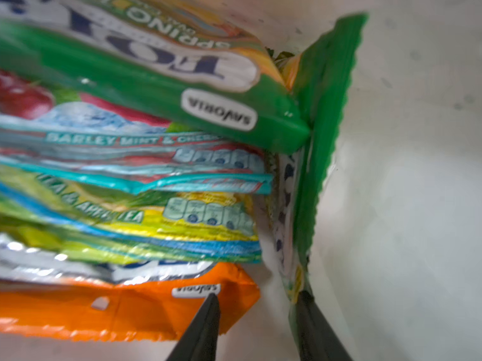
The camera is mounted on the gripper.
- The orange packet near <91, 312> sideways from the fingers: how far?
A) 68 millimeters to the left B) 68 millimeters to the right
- A
